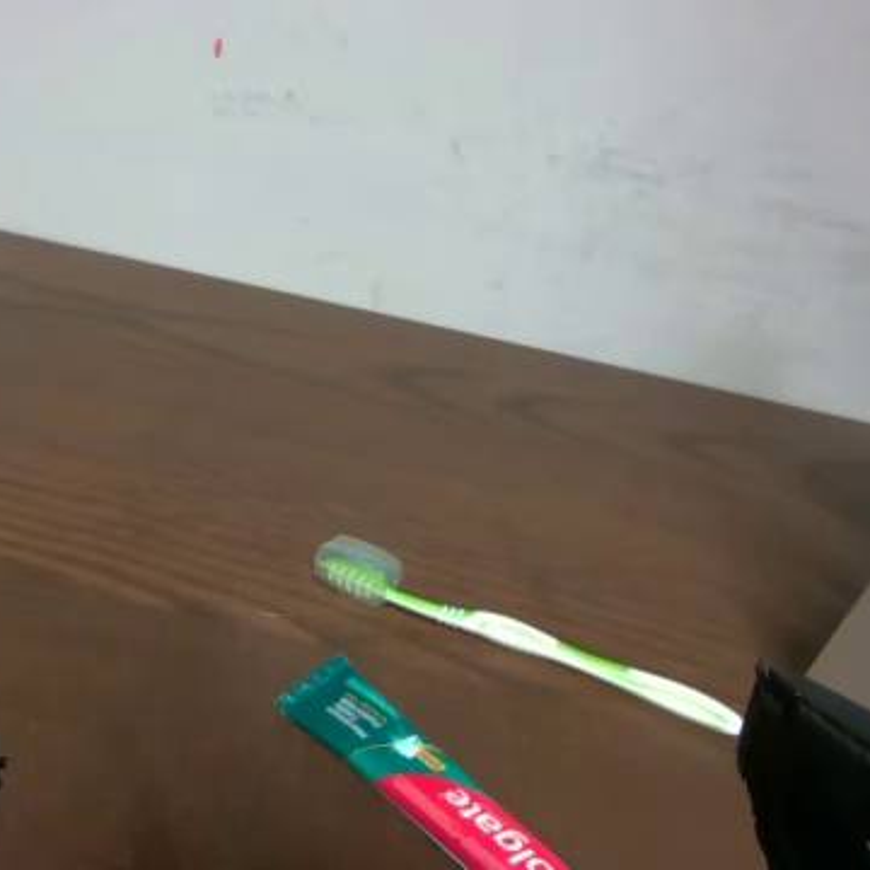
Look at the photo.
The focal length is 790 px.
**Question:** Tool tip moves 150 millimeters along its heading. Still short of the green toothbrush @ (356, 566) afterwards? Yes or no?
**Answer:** Yes

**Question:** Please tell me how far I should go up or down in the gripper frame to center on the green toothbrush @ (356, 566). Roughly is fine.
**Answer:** Down 5 inches

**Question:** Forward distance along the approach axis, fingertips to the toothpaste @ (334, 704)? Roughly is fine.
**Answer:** Approximately 6 inches

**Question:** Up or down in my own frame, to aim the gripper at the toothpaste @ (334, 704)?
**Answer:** Down

